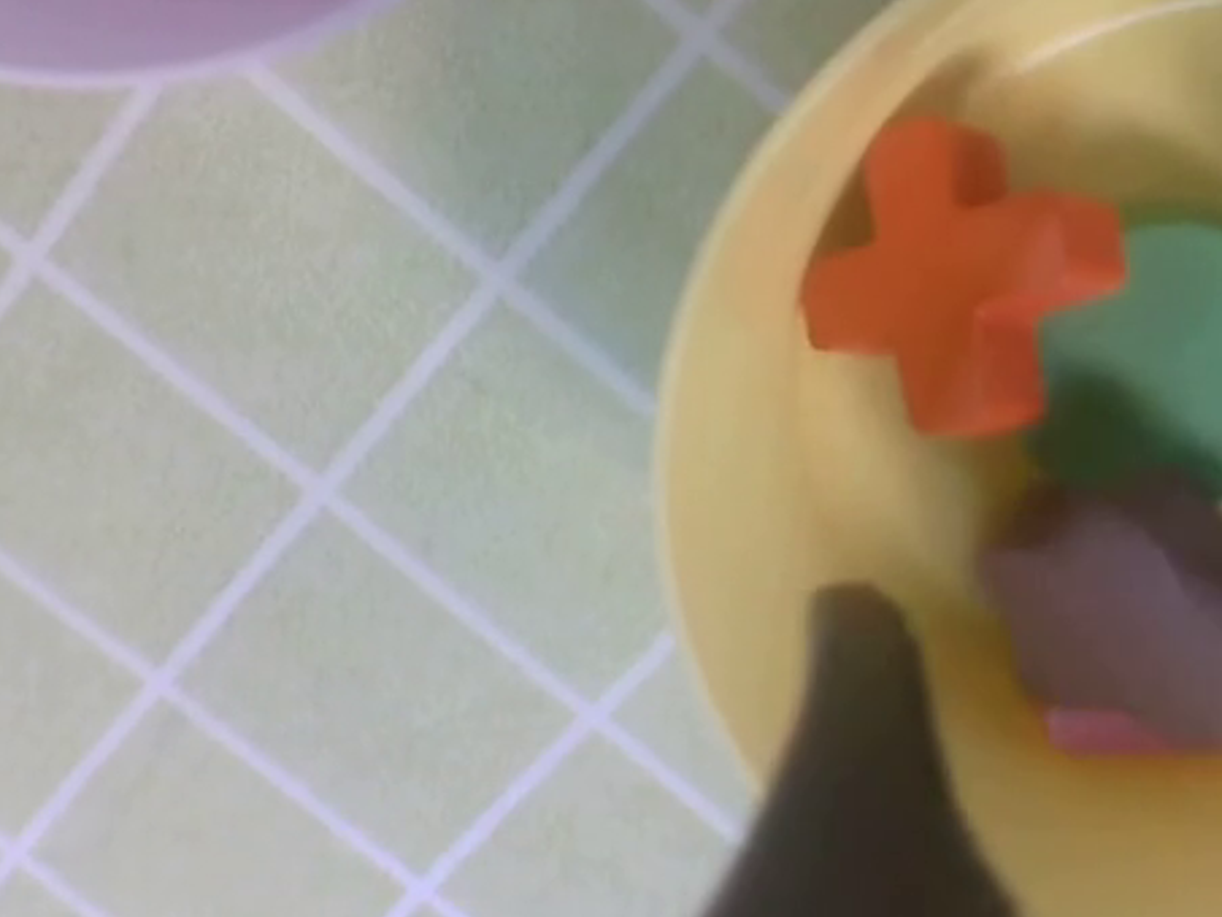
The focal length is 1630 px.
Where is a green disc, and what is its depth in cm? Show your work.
Position in the image: (1190, 374)
Opposite edges: (1170, 465), (1189, 223)
Apparent size = √((1189 - 1170)² + (465 - 223)²) = 243 px
True size ≈ 2.8 cm
Depth = focal length · true size / apparent size = 1630 · 2.8 / 243 = 18.8 cm
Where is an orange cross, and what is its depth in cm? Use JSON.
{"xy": [969, 261], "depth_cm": 18.0}
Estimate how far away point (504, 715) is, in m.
0.23
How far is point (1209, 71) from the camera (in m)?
0.19
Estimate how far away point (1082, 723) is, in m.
0.20
